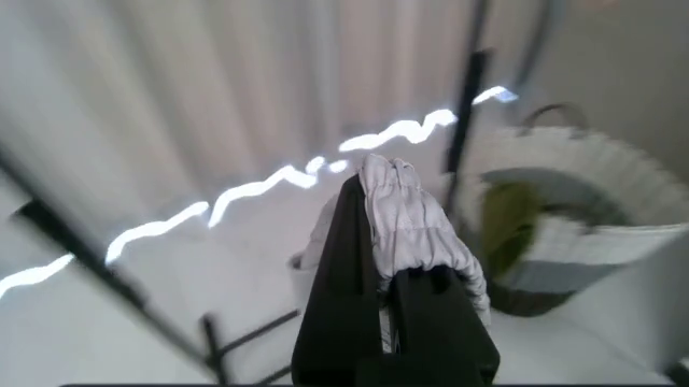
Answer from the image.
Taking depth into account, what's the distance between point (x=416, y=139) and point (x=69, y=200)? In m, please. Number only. 1.37
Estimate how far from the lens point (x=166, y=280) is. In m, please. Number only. 1.21
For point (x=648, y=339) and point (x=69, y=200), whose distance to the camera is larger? point (x=69, y=200)
